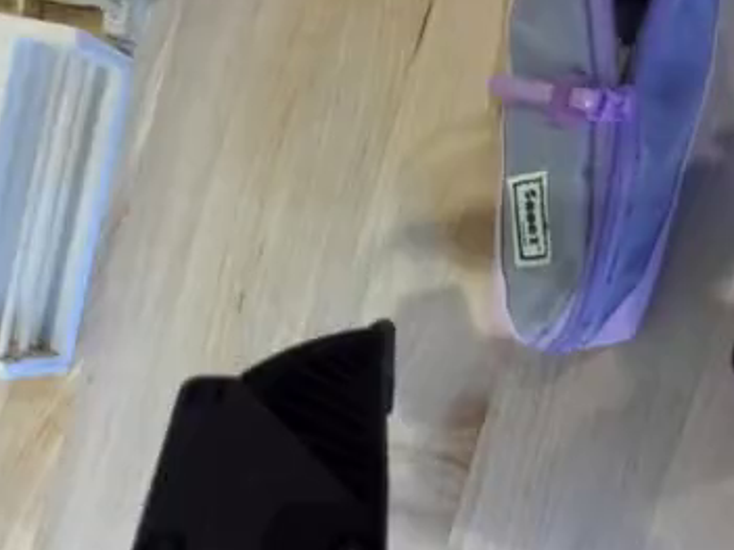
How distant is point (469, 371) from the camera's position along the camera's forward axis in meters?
0.39

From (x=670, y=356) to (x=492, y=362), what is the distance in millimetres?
86

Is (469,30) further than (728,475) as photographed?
Yes

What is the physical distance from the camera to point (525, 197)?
325mm

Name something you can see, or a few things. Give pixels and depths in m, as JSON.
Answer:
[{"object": "white slotted holder", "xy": [7, 195], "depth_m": 0.412}, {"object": "bag", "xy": [601, 172], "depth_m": 0.288}]

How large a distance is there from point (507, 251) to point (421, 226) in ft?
0.22

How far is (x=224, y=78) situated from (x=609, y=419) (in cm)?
27.5

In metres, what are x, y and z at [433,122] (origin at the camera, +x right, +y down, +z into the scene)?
(0.035, -0.079, 0.399)

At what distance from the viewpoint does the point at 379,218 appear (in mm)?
404

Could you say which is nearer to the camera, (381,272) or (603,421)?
(603,421)

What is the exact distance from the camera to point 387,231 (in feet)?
1.32

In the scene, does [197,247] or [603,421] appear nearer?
[603,421]

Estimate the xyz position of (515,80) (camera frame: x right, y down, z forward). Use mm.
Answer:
(62, -81, 319)

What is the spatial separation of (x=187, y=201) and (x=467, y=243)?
0.16 meters

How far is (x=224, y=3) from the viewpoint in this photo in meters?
0.43

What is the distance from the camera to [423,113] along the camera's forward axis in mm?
401

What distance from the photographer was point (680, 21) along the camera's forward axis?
0.29m

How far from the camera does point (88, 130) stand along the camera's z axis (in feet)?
1.43
